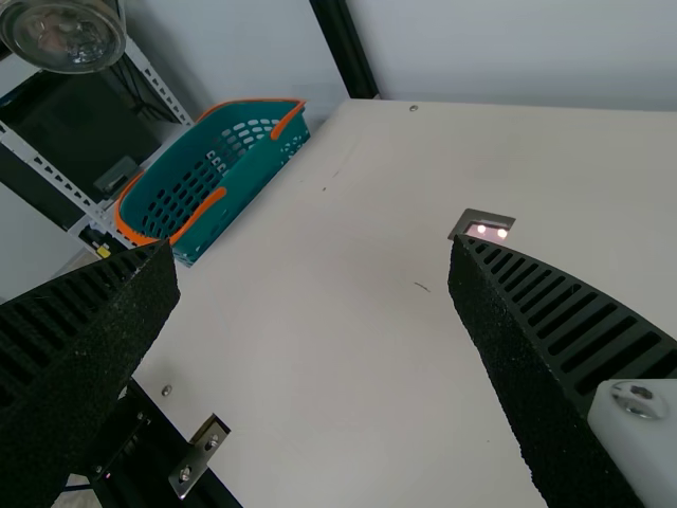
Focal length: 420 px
Of point 145,149 and point 607,84, the camera is farther from point 145,149.
The picture puts point 194,33 at a depth of 104.0 cm.
Between point 351,255 and point 497,160, the distance is 22.6 cm.
The depth of point 497,160 is 53.6 cm.
From the camera, point 199,192 is more distant than point 264,331 by 37.4 cm.
The z-distance from the camera to point 351,255 is 53.7 cm.
